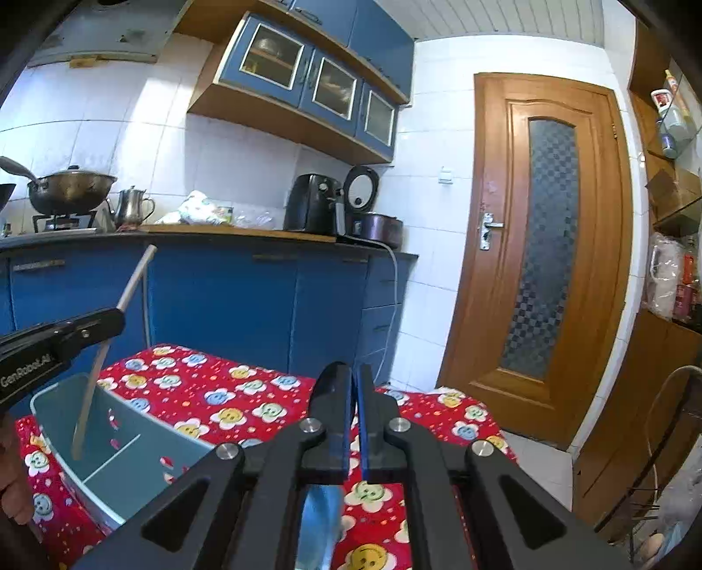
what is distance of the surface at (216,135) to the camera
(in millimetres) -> 896 millimetres
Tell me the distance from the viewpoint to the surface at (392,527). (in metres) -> 0.16 metres
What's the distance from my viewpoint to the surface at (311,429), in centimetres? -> 7 centimetres
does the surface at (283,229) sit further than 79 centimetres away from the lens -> yes
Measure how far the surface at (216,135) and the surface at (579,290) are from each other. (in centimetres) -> 176 centimetres
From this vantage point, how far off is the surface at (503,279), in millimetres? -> 1111 millimetres
